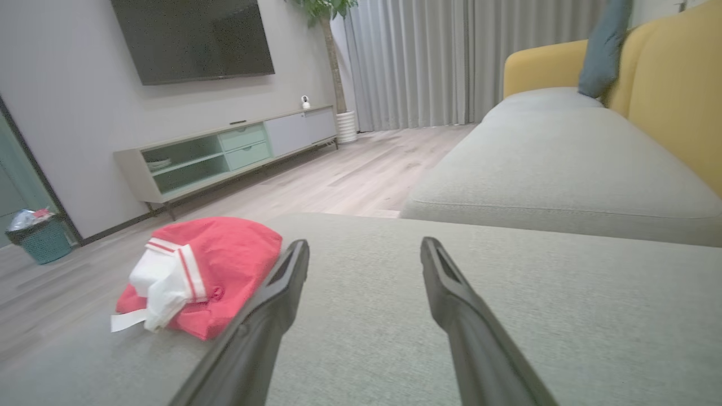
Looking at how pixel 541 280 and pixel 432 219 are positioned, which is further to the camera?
pixel 432 219

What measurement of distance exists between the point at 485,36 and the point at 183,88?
300.4 centimetres

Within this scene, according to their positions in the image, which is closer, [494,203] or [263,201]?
[494,203]

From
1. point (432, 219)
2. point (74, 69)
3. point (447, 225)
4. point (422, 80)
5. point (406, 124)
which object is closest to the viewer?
point (447, 225)

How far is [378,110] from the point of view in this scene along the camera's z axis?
12.824 feet

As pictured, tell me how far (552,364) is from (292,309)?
18.5cm

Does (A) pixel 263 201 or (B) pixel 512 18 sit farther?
(B) pixel 512 18

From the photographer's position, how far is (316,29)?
10.488 feet

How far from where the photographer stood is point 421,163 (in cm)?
209.3

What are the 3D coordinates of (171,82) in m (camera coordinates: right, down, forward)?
(-1.372, -1.037, 1.966)

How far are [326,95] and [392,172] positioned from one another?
6.571 feet

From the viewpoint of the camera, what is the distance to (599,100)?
4.703 feet

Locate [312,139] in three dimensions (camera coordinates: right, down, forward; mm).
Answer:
(-497, -880, 2837)

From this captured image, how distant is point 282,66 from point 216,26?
0.782 m

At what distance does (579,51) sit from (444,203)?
91.99 inches

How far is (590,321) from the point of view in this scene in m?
0.203

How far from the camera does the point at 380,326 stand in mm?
238

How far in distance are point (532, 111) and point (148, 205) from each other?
2.467 metres

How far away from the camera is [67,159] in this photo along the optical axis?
159.3cm

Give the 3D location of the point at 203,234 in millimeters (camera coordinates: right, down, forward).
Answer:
(-193, 11, 339)

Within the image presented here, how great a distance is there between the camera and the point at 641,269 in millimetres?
247

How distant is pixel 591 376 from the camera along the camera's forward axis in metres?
0.167

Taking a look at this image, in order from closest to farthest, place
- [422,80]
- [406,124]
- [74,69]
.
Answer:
[74,69]
[422,80]
[406,124]
